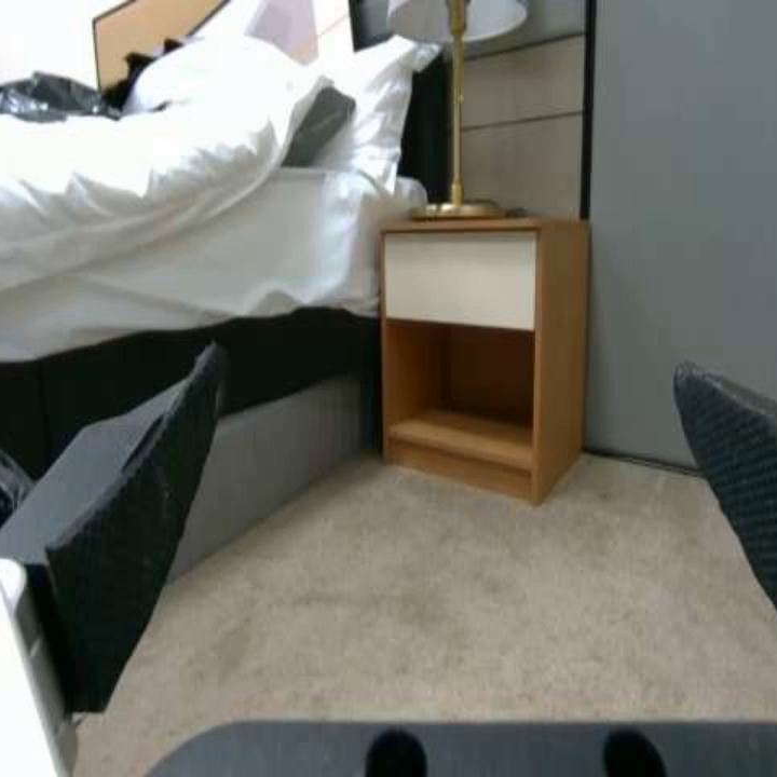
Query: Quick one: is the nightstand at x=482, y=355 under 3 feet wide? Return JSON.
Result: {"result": true}
